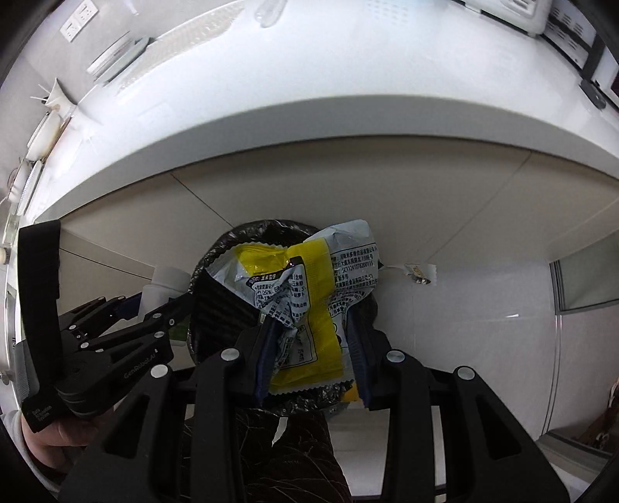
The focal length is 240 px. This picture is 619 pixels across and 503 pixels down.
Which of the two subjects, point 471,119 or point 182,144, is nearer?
point 471,119

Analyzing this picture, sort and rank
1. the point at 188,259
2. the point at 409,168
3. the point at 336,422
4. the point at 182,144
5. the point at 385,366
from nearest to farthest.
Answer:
the point at 385,366 < the point at 182,144 < the point at 409,168 < the point at 188,259 < the point at 336,422

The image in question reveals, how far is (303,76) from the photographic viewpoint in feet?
0.433

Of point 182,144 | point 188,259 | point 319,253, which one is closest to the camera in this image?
point 319,253

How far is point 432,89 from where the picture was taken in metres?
0.114

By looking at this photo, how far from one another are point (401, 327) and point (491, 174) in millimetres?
770

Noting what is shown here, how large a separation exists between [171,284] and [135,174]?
115 millimetres

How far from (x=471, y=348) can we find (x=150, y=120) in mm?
1137

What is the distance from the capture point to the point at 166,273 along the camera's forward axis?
6.96 inches

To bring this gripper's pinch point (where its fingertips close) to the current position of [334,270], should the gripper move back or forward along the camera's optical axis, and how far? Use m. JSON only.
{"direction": "back", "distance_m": 0.025}

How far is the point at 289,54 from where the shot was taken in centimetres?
14.6

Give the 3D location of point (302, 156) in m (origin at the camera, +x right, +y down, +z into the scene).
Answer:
(-0.011, -0.086, 0.204)

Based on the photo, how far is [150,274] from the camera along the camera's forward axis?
630 millimetres

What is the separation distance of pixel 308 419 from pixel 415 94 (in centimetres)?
73.3

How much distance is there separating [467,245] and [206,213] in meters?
0.505

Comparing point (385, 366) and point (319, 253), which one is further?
point (319, 253)

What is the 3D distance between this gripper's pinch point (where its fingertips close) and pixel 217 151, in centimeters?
14.3

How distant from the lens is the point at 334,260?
106mm

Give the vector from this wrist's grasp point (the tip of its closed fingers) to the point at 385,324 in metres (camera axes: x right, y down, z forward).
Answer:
(0.271, 0.241, 0.737)

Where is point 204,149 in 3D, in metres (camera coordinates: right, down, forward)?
(-0.087, -0.080, 0.159)

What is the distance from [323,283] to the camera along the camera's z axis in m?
0.102

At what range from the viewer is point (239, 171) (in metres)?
0.223

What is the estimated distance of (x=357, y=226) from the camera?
113mm

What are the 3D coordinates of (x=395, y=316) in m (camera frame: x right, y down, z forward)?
(0.314, 0.250, 0.868)

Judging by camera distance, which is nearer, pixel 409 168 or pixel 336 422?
pixel 409 168

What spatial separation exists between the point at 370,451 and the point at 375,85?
1.132 m

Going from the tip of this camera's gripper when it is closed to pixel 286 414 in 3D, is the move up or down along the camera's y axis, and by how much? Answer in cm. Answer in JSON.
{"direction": "down", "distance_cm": 17.6}
